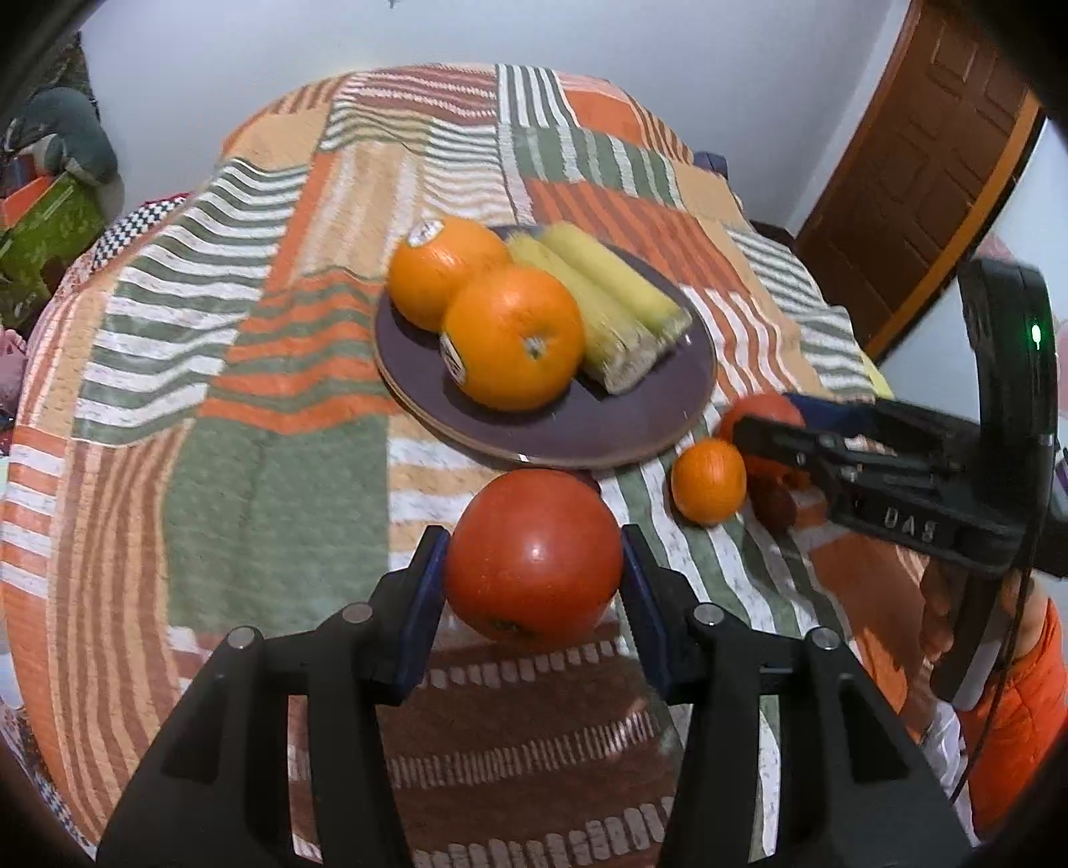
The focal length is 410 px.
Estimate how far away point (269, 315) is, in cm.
20.5
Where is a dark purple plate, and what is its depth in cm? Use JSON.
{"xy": [591, 429], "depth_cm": 19.1}
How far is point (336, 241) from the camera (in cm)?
23.5
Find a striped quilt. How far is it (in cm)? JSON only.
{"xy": [217, 462], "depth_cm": 14.0}
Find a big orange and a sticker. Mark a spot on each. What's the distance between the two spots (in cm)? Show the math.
Big orange: at (513, 344), depth ≈ 15.5 cm
Sticker: at (454, 362), depth ≈ 16.0 cm
Offset in the image plane ≈ 2.5 cm
Depth offset = 16.0 - 15.5 = 0.5 cm
Total distance = √(offset in the image plane² + depth offset²) = √(2.5² + 0.5²) = 2.5 cm
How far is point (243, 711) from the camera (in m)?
0.041
